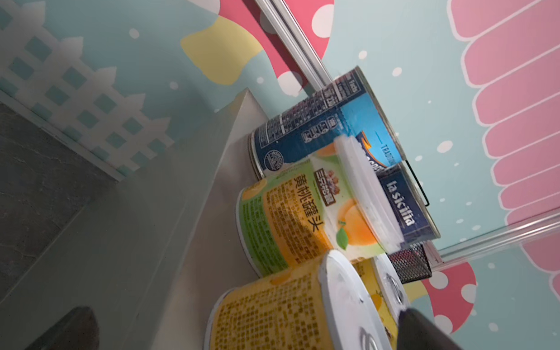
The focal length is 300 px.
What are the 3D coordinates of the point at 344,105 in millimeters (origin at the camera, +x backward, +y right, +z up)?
(-246, 50, 52)

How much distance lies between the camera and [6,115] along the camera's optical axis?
419 millimetres

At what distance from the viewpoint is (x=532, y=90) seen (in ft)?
2.03

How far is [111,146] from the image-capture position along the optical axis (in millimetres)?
556

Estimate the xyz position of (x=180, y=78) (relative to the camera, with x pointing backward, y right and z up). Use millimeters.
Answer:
(-487, -169, 152)

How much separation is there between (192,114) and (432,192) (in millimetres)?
599

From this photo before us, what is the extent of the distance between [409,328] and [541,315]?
0.95 metres

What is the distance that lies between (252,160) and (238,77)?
11.10 inches

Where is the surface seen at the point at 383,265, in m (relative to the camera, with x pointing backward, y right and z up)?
(-0.232, 0.071, -0.059)

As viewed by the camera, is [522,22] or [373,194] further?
[522,22]

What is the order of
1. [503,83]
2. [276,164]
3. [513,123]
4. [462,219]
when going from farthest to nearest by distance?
[462,219] > [513,123] > [503,83] > [276,164]

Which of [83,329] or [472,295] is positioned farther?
[472,295]

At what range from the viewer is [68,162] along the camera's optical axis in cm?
48.4

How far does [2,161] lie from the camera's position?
0.39 m

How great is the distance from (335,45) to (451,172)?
0.44 metres

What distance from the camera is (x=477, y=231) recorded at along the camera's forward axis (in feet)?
3.04

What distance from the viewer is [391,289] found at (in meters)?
0.22

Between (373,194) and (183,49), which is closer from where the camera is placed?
(373,194)

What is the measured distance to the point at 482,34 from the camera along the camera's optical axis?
20.80 inches

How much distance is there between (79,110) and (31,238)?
0.712 feet

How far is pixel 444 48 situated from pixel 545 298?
0.66 m

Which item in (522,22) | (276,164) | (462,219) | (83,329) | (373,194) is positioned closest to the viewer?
(83,329)

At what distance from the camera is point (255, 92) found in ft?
1.73
